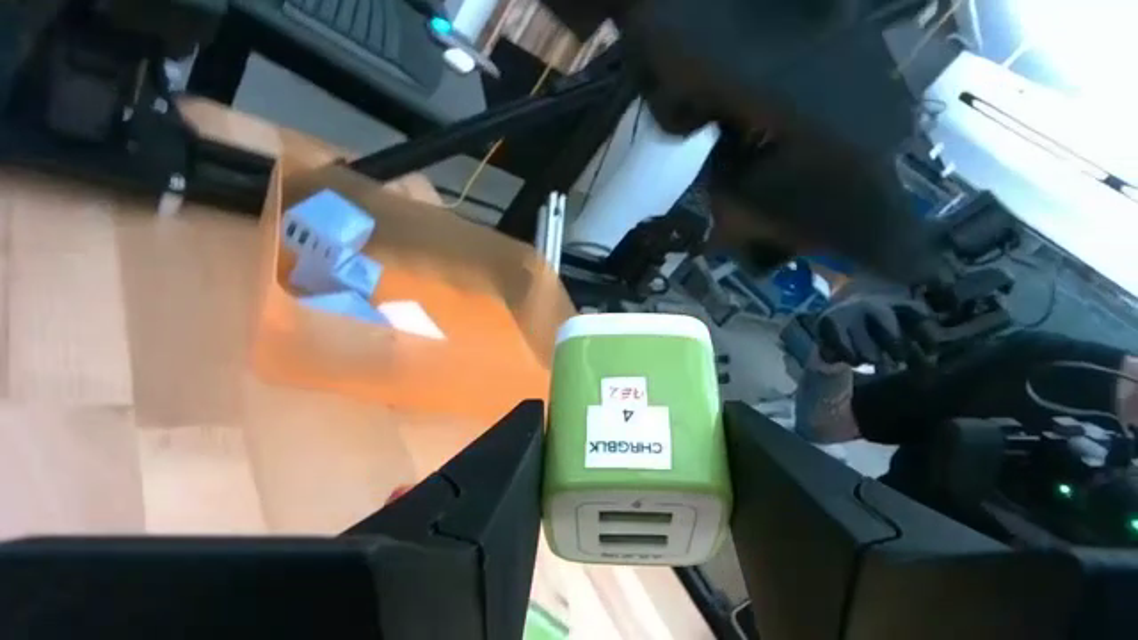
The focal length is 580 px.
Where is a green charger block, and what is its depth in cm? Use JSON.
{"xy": [637, 479], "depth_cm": 9.1}
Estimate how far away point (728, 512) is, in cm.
9.3
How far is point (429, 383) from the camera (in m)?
0.385
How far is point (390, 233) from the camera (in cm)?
50.4
